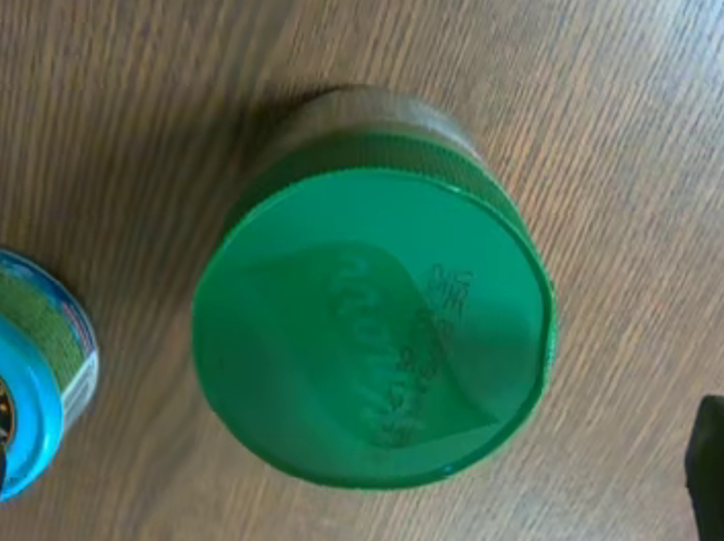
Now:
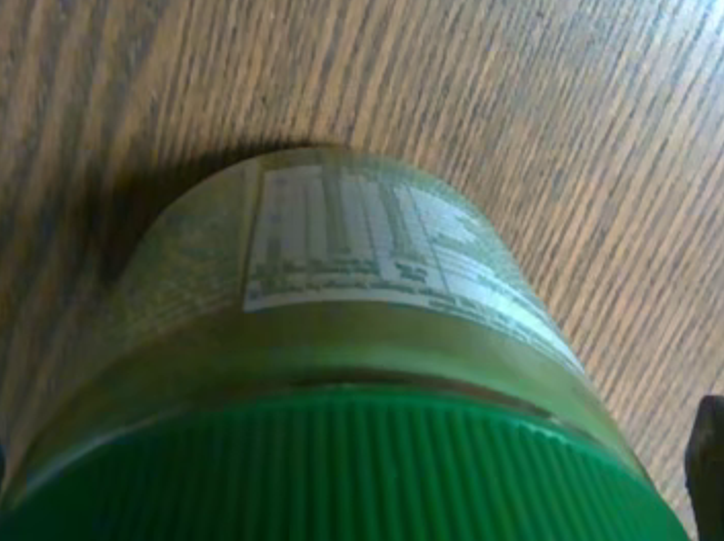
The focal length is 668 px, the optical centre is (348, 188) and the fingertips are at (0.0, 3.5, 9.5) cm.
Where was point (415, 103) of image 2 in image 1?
[424, 66]
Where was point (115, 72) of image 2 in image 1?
[260, 46]
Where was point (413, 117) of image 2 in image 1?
[423, 74]
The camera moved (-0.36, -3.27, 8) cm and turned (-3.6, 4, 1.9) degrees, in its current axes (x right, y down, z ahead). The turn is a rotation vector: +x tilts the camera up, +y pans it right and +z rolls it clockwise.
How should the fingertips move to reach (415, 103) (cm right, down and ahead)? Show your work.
Match in image 1: (424, 66)
Lens distortion: small
With the camera's turn undone = (424, 66) rotated by (3.6, -4, -1.9) degrees = (373, 21)
Parallax in y = 21 - 103 = -82 px
Pixels from centre = 21 - 188 = -167 px
Depth = (focal length * move down - pixels from centre * move ahead) / parallax = (668 * (-3.27) - (-167) * 8) / (-82) = (-2184.36 - (-1336)) / (-82) = -848.36 / (-82) = 10.3 cm
Right of the camera = (x - centre x) * depth / focal length = (415 - 348) * 10.3 / 668 = 1.0 cm
Down from the camera = (y - centre y) * depth / focal length = (103 - 188) * 10.3 / 668 = -1.3 cm
Offset = (right, down, depth) - fingertips = (1.0, -1.3, 10.3) - (0.0, 3.5, 9.5) = (1.0, -4.8, 0.8) cm
Between the fingers? no
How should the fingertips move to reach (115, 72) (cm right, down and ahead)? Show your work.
Match in image 1: (260, 46)
Lens distortion: small
With the camera's turn undone = (260, 46) rotated by (3.6, -4, -1.9) degrees = (205, 3)
Parallax in x = 205 - 115 = 90 px
Pixels from centre = 205 - 348 = -143 px
Depth = (focal length * move right - pixels from centre * move ahead) / parallax = (668 * (-0.36) - (-143) * 8) / 90 = (-240.48 - (-1144)) / 90 = 903.52 / 90 = 10.0 cm
Right of the camera = (x - centre x) * depth / focal length = (115 - 348) * 10.0 / 668 = -3.5 cm
Down from the camera = (y - centre y) * depth / focal length = (72 - 188) * 10.0 / 668 = -1.7 cm
Offset = (right, down, depth) - fingertips = (-3.5, -1.7, 10.0) - (0.0, 3.5, 9.5) = (-3.5, -5.2, 0.5) cm
Between the fingers? no
